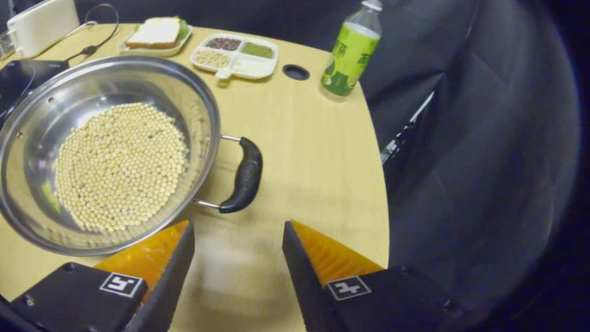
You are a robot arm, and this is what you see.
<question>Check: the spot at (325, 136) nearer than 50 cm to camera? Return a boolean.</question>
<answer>true</answer>
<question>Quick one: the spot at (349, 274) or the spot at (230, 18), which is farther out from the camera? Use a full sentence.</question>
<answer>Of the spot at (230, 18) and the spot at (349, 274), the one farther from the camera is the spot at (230, 18).</answer>
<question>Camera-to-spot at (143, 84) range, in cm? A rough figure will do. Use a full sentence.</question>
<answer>Seen from the camera, the spot at (143, 84) lies at a depth of 23 cm.</answer>
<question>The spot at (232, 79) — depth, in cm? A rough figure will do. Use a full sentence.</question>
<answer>Looking through the camera, the spot at (232, 79) is about 36 cm away.</answer>
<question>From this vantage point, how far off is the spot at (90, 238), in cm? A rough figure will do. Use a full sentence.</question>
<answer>The estimated depth of the spot at (90, 238) from the camera is 14 cm.</answer>
